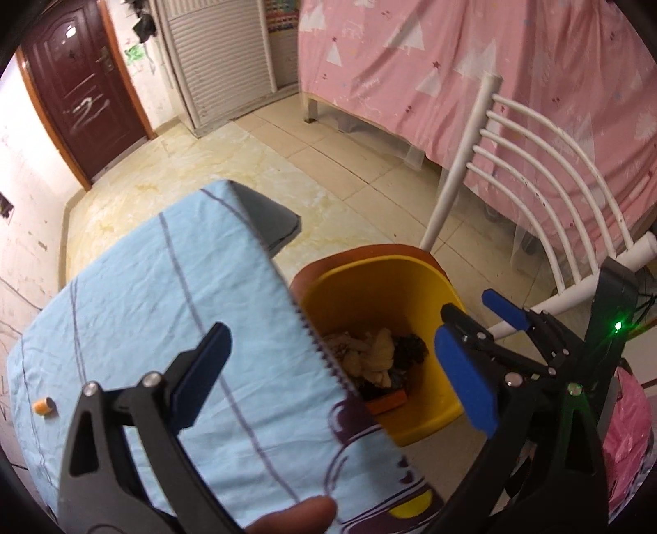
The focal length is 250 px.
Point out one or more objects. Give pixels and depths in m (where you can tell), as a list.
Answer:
- worktop [135, 287]: 0.188 m
- orange scrap [44, 407]

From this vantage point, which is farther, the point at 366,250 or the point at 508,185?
the point at 508,185

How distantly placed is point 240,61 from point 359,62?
1043 millimetres

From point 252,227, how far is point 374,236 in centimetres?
95.4

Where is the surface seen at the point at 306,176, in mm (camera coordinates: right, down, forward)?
(-147, -461, 1345)

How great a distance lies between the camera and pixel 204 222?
0.221m

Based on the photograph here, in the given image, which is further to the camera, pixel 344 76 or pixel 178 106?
pixel 178 106

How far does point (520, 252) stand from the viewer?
1.018 metres

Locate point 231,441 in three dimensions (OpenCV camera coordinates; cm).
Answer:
(-6.9, 12.4, 12.9)

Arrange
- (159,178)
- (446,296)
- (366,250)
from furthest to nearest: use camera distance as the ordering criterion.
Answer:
(159,178)
(366,250)
(446,296)

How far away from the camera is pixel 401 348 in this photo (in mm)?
415

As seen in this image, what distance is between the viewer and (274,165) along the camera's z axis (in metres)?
1.399

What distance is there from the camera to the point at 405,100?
99.2cm

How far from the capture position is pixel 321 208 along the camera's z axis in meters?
1.225

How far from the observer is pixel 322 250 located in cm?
110.3

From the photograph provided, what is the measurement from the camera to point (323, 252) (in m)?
1.097

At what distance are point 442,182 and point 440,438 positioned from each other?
109.5 cm

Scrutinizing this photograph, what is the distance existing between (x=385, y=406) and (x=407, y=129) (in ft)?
3.807
